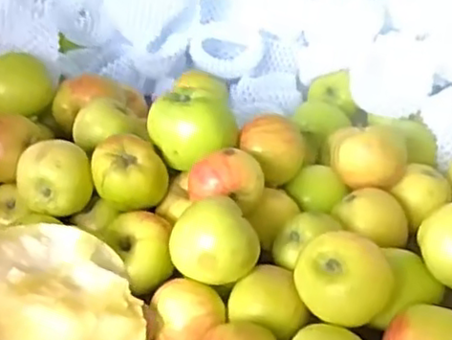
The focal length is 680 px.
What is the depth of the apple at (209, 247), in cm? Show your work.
Edge pixels: (168, 241), (259, 241)
Physical span ≈ 6.6 cm
Span in the image = 259 − 168 = 91 px
Distance from the camera = focal length × physical span / span in the image = 680 × 6.6 / 91 = 49.3 cm
